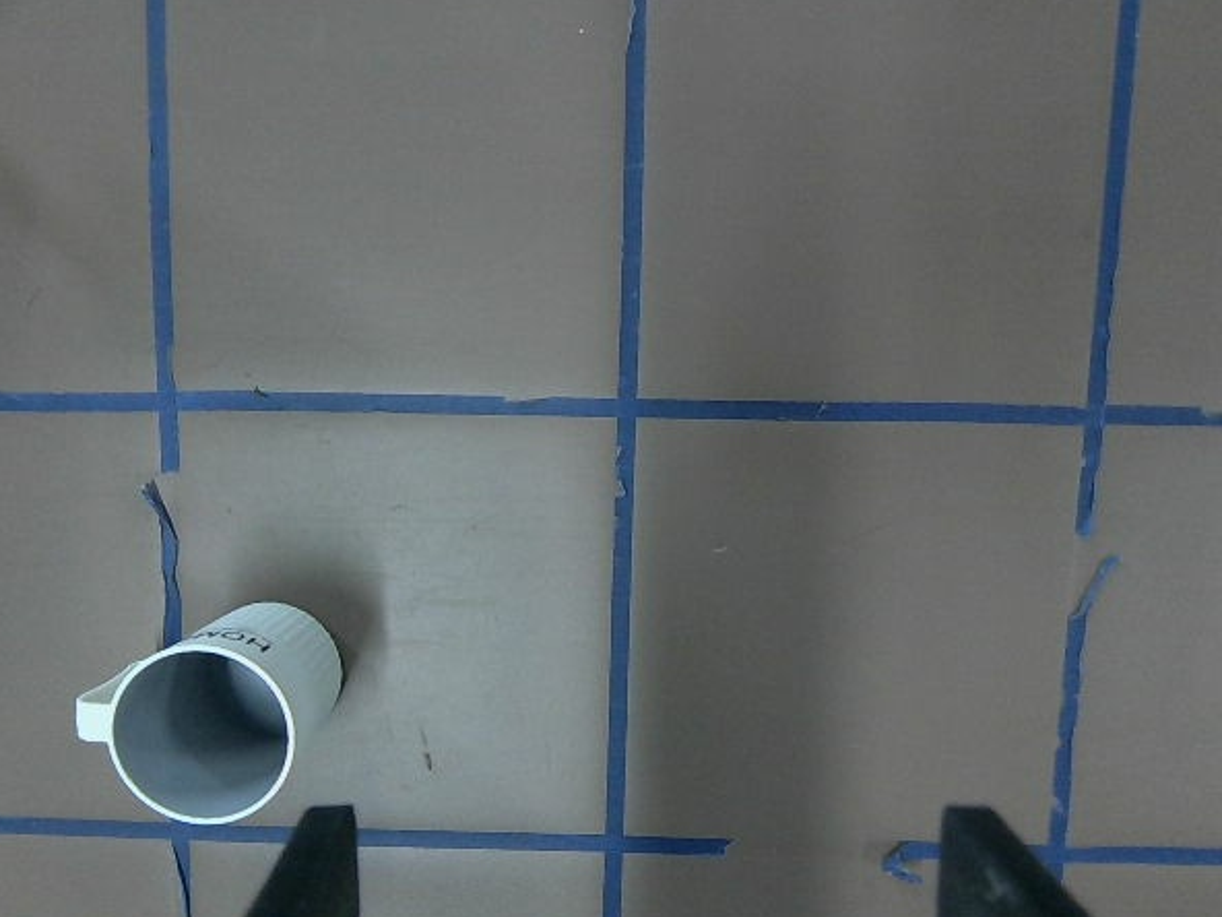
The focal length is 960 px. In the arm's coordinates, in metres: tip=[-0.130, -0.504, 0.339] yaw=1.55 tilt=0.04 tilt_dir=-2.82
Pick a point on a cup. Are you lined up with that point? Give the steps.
Cup: at (201, 721)
Where the gripper would land: (605, 546)
Gap right in the image ≈ -0.211 m
Gap up in the image ≈ -0.086 m
Image right, in the arm's axes = (cos(yaw), sin(yaw)) = (cos(1.55), sin(1.55)) = (0.021, 1.000)
Image up, in the arm's axes = (-sin(yaw), cos(yaw)) = (-1.000, 0.021)
Move = gap right * image right + gap up * image up = -0.211 * (0.021, 1.000) + (-0.086) * (-1.000, 0.021) = (0.082, -0.213) m
Target = tip + move = (-0.130, -0.504) + (0.082, -0.213) = (-0.048, -0.717) m
Length of the move = sqrt(0.082^2 + (-0.213)^2) = 0.228 m
Lined up (within 0.02 m)? 0.228 >= 0.02, so no
